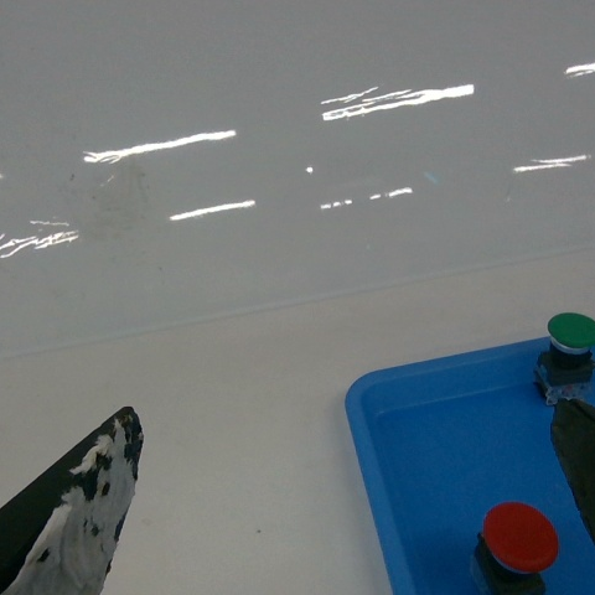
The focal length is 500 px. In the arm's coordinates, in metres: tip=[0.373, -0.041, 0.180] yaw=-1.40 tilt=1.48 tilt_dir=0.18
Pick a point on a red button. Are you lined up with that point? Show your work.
Red button: at (517, 534)
Going straight down, the gripper lands: below the picture
Offset right in the picture ≈ 0.081 m
Offset up in the picture ≈ 0.077 m
Picture right, in the arm's axes = (cos(yaw), sin(yaw)) = (cos(-1.40), sin(-1.40)) = (0.170, -0.985)
Picture up, in the arm's axes = (-sin(yaw), cos(yaw)) = (0.985, 0.170)
Move = offset right · picture right + offset up · picture up = 0.081 · (0.170, -0.985) + 0.077 · (0.985, 0.170) = (0.090, -0.067) m
Target = tip + move = (0.373, -0.041) + (0.090, -0.067) = (0.463, -0.108) m
Length of the move = √(0.090² + (-0.067)²) = 0.112 m
Lined up (within 0.02 m)? 0.112 ≥ 0.02, so no
